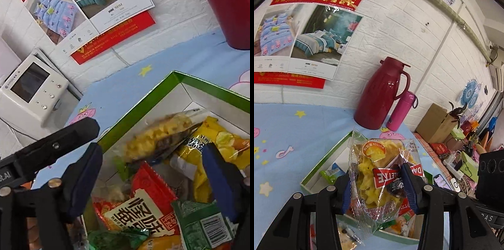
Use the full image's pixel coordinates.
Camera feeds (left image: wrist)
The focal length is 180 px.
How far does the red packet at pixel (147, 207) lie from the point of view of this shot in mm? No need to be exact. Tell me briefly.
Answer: That's 150 mm.
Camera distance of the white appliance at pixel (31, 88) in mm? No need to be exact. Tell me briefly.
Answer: The white appliance at pixel (31, 88) sits about 641 mm away.
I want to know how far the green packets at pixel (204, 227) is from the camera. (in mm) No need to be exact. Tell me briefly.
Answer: I'd estimate 101 mm.
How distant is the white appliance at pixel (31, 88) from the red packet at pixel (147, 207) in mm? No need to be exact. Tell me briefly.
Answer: Roughly 658 mm.
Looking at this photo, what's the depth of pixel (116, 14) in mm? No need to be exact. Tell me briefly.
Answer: I'd say 424 mm.
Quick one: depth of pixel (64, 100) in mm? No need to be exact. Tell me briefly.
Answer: I'd estimate 765 mm.
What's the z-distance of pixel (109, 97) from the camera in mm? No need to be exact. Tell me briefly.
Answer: Approximately 524 mm.
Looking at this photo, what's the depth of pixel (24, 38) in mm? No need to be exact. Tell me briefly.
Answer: Estimated at 646 mm.
